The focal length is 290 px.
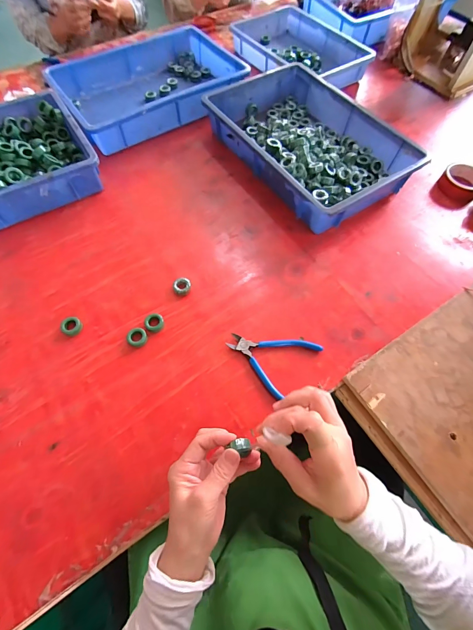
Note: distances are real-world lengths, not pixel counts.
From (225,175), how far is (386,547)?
695 mm

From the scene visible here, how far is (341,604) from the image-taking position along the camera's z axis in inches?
15.59

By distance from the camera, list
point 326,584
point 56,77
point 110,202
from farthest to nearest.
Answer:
point 56,77, point 110,202, point 326,584

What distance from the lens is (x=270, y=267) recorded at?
560mm

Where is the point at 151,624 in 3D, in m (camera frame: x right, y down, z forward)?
(-0.082, 0.297, 0.281)

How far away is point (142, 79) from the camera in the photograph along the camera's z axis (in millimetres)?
822

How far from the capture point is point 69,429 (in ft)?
1.397

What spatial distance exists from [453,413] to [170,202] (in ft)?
2.092

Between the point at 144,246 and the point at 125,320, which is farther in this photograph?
the point at 144,246

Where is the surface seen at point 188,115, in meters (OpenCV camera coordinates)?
(-0.119, -0.491, 0.718)

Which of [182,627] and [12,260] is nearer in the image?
[182,627]

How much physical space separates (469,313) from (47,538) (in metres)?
0.713

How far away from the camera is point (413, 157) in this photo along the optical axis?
60.7 cm

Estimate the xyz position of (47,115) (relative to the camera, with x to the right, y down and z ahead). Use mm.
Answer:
(-426, -449, 661)

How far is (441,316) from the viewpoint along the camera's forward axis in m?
0.504

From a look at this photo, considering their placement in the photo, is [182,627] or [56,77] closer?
[182,627]

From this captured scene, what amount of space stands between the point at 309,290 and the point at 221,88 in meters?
0.545

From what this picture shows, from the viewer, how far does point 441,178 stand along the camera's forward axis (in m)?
0.650

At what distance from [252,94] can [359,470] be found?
2.689ft

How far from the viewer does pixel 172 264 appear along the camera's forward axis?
0.555 metres

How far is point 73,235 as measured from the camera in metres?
0.587

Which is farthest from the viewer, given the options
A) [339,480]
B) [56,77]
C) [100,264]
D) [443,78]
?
[443,78]

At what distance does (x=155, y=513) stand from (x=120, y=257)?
0.428 metres
